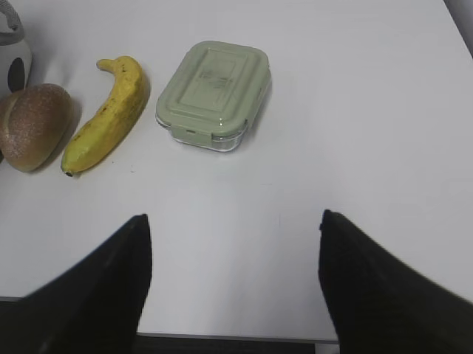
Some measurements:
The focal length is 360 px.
distance left right from fingers to the grey strap handle near x=9, y=38? Answer: 249 millimeters to the left
distance left right from fingers to the banana near x=117, y=116? Answer: 131 millimeters to the left
How far forward until the jaws are level with the banana near x=117, y=116? Answer: 312 millimeters
Would a 500 millimeters advance of the TCP along its approach vector fall short of the grey strap handle near x=9, y=38? (yes/no) Answer: no
What up/down adjustment of the end effector, in its own frame, centers it on the grey strap handle near x=9, y=38? Answer: 31 millimeters up
